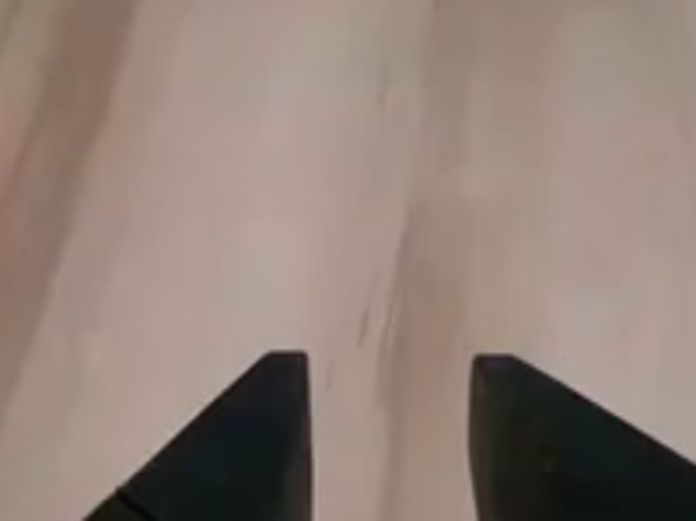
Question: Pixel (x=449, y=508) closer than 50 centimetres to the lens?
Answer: yes

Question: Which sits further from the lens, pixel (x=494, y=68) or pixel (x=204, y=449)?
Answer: pixel (x=494, y=68)

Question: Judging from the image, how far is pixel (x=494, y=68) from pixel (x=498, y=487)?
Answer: 31.6 centimetres

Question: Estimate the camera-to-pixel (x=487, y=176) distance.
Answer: 37.3 centimetres

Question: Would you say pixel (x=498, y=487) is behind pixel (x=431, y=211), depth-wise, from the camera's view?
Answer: no

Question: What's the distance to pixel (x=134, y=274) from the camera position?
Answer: 36.1 centimetres

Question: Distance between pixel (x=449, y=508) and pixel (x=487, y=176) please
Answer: 11.3 centimetres

